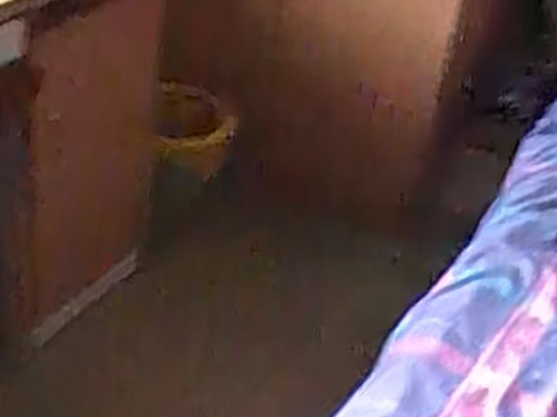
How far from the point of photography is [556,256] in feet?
4.839

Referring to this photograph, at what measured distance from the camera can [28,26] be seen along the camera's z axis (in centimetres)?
118.9

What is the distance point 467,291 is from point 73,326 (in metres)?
0.672

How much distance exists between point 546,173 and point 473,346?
469 millimetres

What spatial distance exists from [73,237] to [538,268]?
73.7 centimetres

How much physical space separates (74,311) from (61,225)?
0.160 m

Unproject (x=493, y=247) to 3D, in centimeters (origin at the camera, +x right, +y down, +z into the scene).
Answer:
(32.0, 5.9, 145.0)

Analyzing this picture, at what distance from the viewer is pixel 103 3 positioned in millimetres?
1258

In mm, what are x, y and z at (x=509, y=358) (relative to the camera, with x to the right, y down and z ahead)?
(302, 195, 1264)

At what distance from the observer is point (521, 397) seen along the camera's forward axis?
1209 mm

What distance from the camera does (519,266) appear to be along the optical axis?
1.468m

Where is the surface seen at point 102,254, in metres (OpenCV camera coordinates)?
(-0.289, 0.077, 1.620)

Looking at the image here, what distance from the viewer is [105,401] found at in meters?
1.612

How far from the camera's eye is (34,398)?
154.0cm

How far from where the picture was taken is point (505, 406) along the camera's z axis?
1.192 metres

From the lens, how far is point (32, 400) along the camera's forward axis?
1538 mm

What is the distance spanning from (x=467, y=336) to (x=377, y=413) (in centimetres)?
20.5

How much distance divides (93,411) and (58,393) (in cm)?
7.1
